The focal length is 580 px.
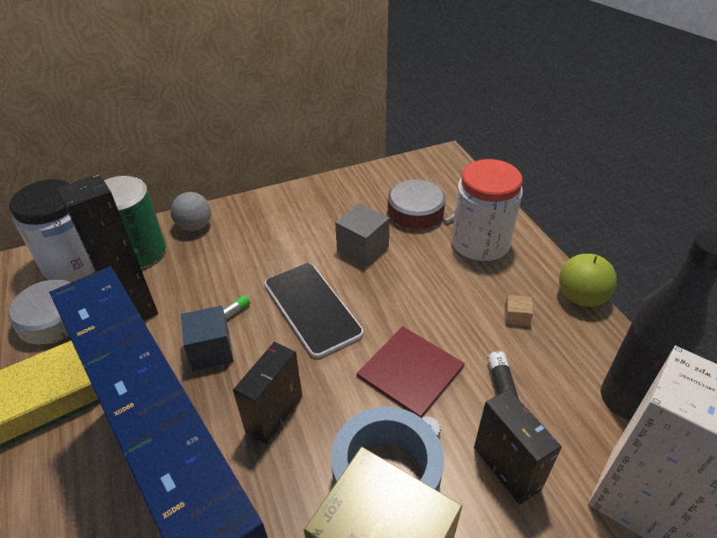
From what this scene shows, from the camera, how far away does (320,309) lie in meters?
0.736

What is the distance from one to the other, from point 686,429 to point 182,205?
2.168ft

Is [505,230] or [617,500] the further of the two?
[505,230]

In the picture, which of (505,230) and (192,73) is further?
(192,73)

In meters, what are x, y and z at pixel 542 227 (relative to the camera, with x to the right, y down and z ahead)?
(0.687, -0.155, 2.171)

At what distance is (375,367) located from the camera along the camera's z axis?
0.674 meters

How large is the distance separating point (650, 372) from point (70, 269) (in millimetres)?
702

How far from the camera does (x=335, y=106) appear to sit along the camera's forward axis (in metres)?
1.260

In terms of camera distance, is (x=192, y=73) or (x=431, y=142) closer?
(x=192, y=73)

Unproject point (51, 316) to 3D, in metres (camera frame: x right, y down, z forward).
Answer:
(-0.369, 0.057, 0.700)

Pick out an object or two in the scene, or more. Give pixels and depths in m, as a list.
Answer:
- block [518, 310]: 0.710 m
- ball [190, 211]: 0.821 m
- box [269, 392]: 0.575 m

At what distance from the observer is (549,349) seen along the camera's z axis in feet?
2.287

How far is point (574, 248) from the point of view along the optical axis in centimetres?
208.4

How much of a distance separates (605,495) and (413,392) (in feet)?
0.699

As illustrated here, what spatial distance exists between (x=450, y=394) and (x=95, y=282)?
387 millimetres

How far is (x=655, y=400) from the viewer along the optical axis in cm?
43.7

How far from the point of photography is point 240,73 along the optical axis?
113.1 centimetres

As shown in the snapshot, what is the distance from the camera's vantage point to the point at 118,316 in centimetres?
49.8
